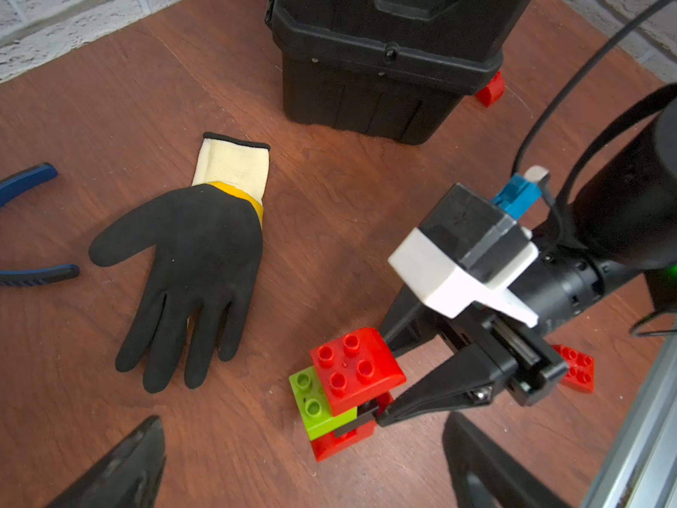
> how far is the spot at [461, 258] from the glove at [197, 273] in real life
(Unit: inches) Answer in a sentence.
The distance separating the glove at [197, 273] and the spot at [461, 258] is roughly 8.8 inches.
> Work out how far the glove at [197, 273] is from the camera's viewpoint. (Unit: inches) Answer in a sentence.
The range from the camera to the glove at [197, 273] is 10.0 inches.
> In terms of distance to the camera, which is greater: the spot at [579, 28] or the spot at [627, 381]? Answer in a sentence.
In terms of distance to the camera, between the spot at [579, 28] and the spot at [627, 381] the larger belongs to the spot at [579, 28].
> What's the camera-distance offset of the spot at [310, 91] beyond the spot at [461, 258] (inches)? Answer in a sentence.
The range offset of the spot at [310, 91] beyond the spot at [461, 258] is 6.5 inches.
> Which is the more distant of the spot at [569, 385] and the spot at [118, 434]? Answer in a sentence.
Comparing the spot at [118, 434] and the spot at [569, 385], the more distant object is the spot at [569, 385].
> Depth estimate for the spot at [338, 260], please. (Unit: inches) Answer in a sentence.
The spot at [338, 260] appears at a camera distance of 12.2 inches.
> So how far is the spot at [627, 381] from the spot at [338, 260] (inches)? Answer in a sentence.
The spot at [627, 381] and the spot at [338, 260] sit about 13.1 inches from each other.
